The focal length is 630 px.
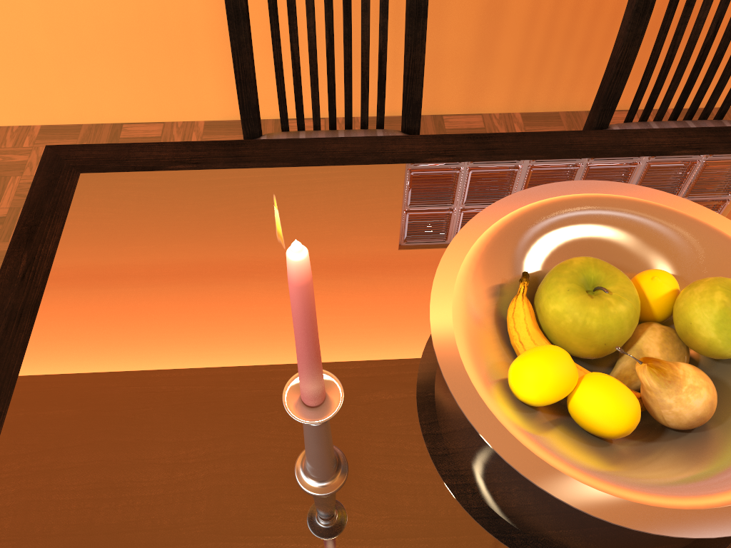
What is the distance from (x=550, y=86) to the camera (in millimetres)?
1643

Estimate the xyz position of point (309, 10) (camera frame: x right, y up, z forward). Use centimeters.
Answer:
(-8, 37, 89)

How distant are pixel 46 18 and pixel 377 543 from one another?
1.41 m

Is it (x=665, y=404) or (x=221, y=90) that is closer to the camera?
(x=665, y=404)

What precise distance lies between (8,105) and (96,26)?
0.36 metres

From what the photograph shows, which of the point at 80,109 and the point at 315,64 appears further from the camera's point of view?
the point at 80,109

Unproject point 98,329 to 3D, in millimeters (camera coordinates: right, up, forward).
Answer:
(-252, -52, 596)

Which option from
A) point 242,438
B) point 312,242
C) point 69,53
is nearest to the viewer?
point 242,438

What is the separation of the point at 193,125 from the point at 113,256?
1087 mm

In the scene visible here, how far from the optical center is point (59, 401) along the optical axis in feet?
1.81

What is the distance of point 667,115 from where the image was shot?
1706mm

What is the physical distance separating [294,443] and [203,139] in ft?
4.09

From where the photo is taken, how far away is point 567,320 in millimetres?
519

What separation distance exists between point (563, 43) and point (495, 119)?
25cm

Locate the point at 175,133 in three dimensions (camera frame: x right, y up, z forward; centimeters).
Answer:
(-49, 36, 163)

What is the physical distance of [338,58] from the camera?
154 centimetres

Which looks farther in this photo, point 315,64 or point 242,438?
point 315,64

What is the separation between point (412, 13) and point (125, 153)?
17.2 inches

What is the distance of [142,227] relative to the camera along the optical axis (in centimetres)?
67

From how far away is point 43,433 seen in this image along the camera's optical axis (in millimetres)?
533

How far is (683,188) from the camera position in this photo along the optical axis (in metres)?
0.72

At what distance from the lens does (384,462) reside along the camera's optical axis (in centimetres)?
52

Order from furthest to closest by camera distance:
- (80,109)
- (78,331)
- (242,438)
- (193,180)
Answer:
1. (80,109)
2. (193,180)
3. (78,331)
4. (242,438)
